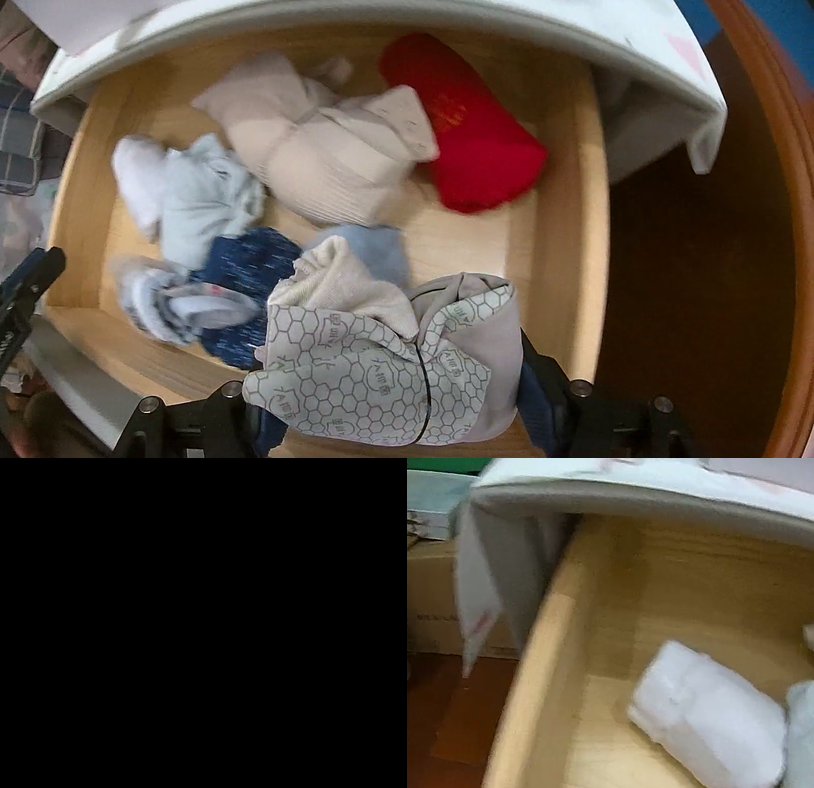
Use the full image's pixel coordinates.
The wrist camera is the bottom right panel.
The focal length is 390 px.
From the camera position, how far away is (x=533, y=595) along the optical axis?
22.0 cm

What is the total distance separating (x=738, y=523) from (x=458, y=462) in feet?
1.86

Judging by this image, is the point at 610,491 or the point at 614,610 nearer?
the point at 610,491

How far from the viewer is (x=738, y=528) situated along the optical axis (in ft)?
0.49

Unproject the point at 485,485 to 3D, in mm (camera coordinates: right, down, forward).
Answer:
(-56, -63, 161)

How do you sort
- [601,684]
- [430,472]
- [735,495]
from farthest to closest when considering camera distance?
[430,472]
[601,684]
[735,495]

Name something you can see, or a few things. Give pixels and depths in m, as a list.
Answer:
- white roll [706, 730]: 0.186 m
- cardboard box [408, 590]: 0.531 m
- wooden drawer [535, 686]: 0.169 m

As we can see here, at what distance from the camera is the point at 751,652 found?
0.26 metres

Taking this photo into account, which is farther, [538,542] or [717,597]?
[717,597]

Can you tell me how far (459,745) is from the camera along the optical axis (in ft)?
1.81

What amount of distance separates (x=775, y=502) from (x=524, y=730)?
0.14 metres

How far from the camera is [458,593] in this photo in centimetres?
23.3

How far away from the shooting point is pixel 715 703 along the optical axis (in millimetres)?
191

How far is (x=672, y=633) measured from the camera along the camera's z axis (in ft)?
0.90

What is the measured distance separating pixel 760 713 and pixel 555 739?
0.11 meters

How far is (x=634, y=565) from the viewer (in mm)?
317

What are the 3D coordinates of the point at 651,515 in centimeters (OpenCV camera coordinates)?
(1.6, -4.5, 15.5)

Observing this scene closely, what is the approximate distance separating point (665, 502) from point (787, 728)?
13.4 centimetres
